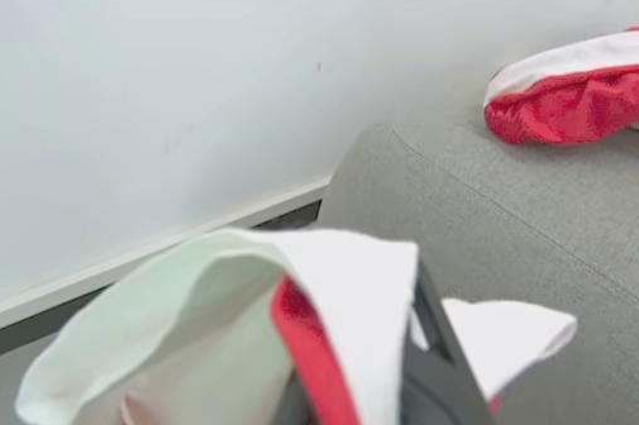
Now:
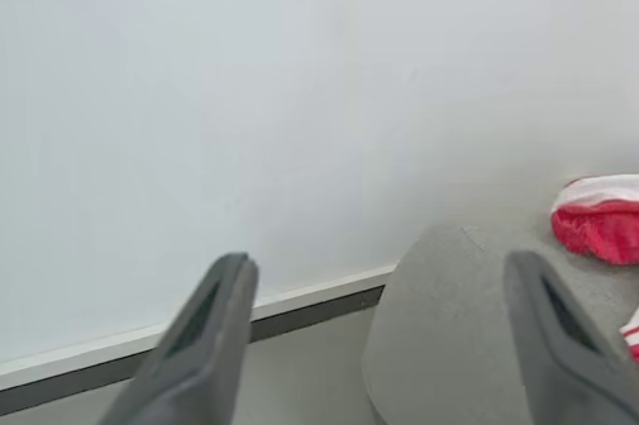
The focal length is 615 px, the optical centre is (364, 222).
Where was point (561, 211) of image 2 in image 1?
[494, 103]
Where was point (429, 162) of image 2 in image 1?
[356, 64]
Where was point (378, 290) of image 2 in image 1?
[316, 205]
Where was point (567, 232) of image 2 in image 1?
[503, 122]
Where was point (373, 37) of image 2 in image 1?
out of view
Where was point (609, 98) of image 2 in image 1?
out of view
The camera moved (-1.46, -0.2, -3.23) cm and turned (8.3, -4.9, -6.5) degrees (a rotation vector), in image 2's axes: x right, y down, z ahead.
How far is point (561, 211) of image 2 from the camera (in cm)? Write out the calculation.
In image 1: (494, 103)
Lens distortion: small
Corrected for the turn = (494, 103) rotated by (-8.3, 4.9, 6.5) degrees = (555, 210)
Parallax in x = 555 - 561 = -6 px, too small to triangulate
Depth by eye ~ 53.2 cm
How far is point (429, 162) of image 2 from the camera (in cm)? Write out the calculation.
In image 1: (356, 64)
Lens distortion: small
Corrected for the turn = (356, 64) rotated by (-8.3, 4.9, 6.5) degrees = (421, 159)
Parallax in x = 421 - 429 = -8 px, too small to triangulate
Depth by eye ~ 86.9 cm
